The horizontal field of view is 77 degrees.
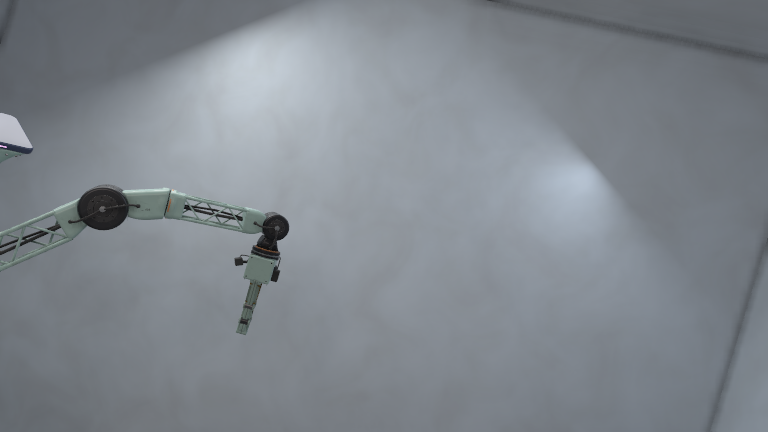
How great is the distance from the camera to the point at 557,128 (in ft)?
7.580

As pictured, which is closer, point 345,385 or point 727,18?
point 727,18

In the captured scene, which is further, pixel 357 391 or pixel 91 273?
pixel 91 273

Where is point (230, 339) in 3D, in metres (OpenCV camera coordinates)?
(-0.799, 0.643, 2.537)

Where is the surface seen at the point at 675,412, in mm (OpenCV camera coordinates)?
(1299, 876, 2171)

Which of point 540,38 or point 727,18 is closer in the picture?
point 727,18

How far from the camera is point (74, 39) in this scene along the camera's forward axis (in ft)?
9.106

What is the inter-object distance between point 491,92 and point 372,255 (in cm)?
98.8

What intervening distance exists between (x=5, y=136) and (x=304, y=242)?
1348mm

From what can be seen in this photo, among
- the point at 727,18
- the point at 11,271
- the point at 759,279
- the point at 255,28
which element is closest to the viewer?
the point at 727,18

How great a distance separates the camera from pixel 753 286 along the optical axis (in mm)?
2140

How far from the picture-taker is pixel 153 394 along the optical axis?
2.596 m

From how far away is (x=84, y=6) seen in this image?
2774mm

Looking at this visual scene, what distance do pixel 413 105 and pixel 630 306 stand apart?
1.388 meters

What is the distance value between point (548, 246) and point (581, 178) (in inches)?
13.91

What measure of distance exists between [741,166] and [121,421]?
3.315m

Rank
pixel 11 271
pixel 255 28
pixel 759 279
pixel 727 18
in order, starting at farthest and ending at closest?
pixel 11 271, pixel 255 28, pixel 759 279, pixel 727 18

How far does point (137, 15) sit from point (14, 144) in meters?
1.657

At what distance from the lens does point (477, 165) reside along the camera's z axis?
236.5 cm

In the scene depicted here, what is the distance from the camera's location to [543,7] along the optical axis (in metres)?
2.303

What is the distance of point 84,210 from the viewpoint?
1.294m

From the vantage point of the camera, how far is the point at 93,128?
2.729 meters

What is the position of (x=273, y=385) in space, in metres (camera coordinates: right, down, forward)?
(-0.564, 0.865, 2.487)
